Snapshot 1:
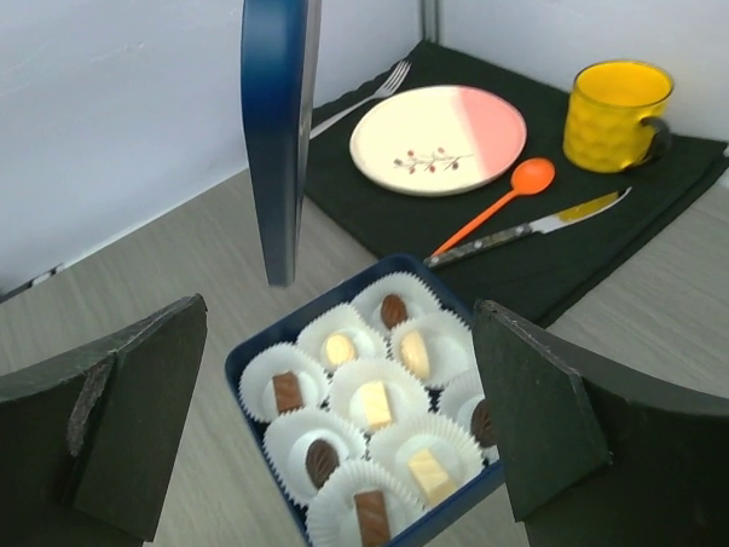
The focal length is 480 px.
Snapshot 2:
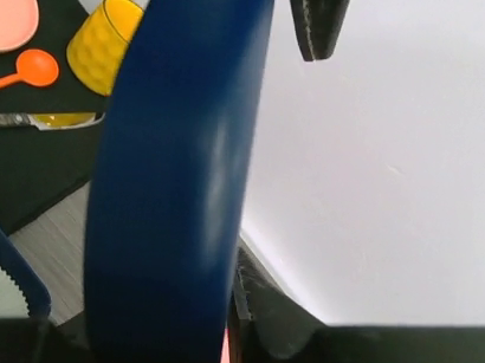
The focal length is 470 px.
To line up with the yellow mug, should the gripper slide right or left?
left
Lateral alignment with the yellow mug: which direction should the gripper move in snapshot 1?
right
